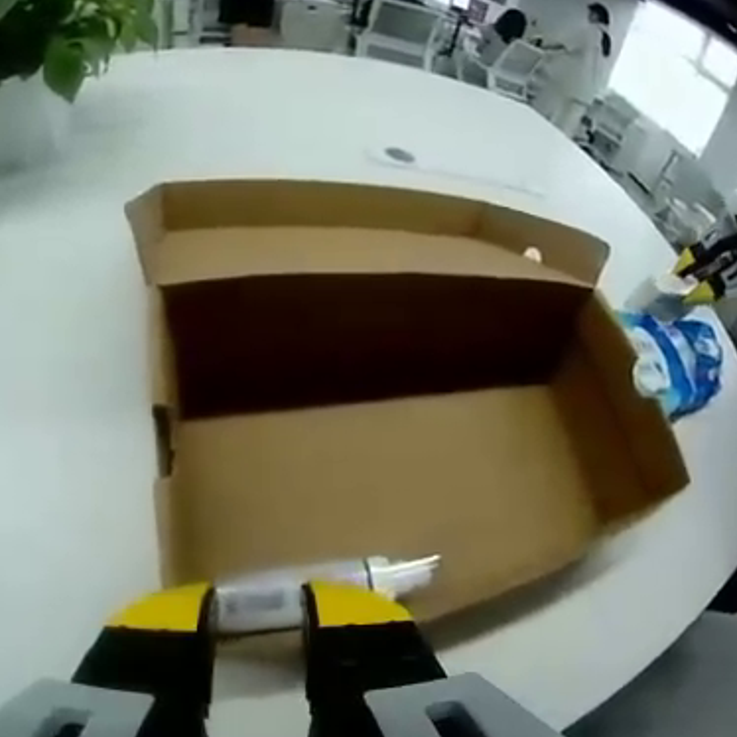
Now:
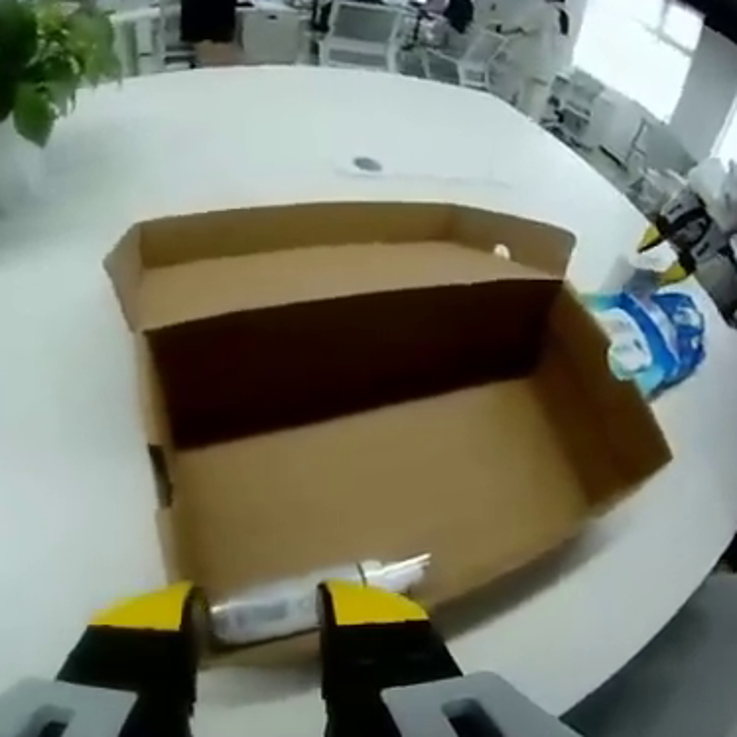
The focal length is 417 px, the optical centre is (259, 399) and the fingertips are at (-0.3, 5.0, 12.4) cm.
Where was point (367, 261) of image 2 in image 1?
[394, 245]
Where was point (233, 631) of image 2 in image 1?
[224, 618]
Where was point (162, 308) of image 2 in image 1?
[180, 266]
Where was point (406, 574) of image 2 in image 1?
[414, 575]
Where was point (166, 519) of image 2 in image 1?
[164, 490]
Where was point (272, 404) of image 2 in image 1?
[287, 380]
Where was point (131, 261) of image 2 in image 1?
[152, 216]
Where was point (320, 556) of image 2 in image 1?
[323, 547]
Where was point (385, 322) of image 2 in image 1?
[410, 307]
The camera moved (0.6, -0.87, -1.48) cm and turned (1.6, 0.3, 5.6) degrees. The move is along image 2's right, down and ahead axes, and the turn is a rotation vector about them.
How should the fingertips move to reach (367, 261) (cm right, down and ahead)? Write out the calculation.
Match in image 1: (394, 245)
Lens distortion: too large to triangulate
Estimated depth ≈ 30.8 cm
Right of the camera ≈ 8.5 cm
Down from the camera ≈ -10.9 cm
From the fingertips = (right, down, depth) - fingertips = (8.5, -10.9, 30.8) - (-0.3, 5.0, 12.4) = (8.8, -15.9, 18.4) cm
Between the fingers? no
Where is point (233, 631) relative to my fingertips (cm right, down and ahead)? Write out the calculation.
Match in image 1: (224, 618)
Lens distortion: too large to triangulate
Estimated depth ≈ 17.6 cm
Right of the camera ≈ -1.2 cm
Down from the camera ≈ 11.0 cm
From the fingertips = (right, down, depth) - fingertips = (-1.2, 11.0, 17.6) - (-0.3, 5.0, 12.4) = (-0.9, 6.0, 5.2) cm
Between the fingers? no
